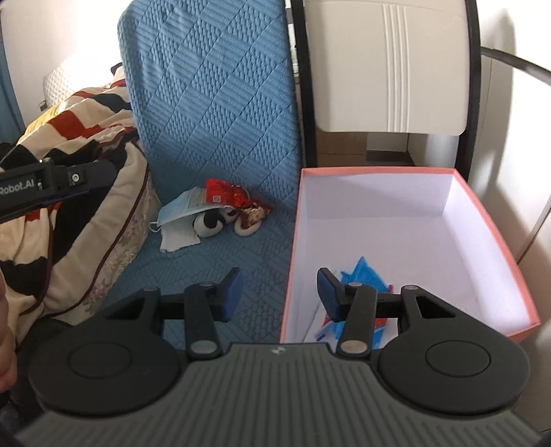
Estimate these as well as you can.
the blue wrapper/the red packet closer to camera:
the blue wrapper
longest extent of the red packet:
3.7 inches
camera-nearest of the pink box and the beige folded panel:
the pink box
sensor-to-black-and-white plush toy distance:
19.2 inches
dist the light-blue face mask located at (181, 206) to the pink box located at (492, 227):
22.7 inches
